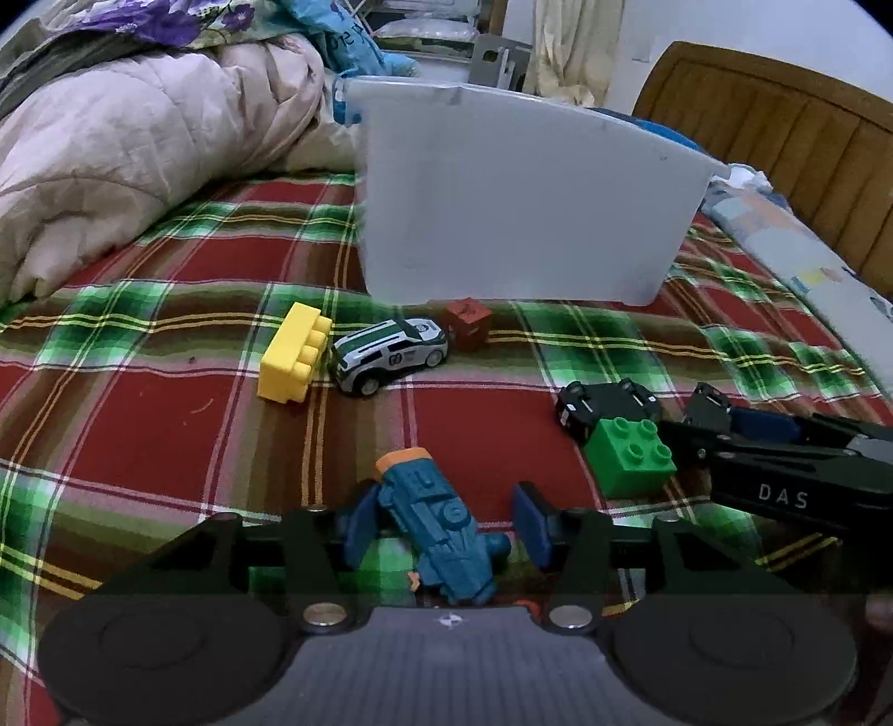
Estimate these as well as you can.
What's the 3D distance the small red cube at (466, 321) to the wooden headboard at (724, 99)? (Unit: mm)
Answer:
Roughly 1407 millimetres.
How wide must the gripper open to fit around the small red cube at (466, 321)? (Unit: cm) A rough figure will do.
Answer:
3 centimetres wide.
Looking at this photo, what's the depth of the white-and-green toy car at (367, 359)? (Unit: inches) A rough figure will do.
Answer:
Close to 8 inches.
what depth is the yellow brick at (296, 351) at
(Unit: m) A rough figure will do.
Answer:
About 0.18 metres.
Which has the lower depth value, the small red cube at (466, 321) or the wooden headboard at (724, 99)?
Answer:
The small red cube is closer to the camera.
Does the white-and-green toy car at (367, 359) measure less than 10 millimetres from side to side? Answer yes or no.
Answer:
no
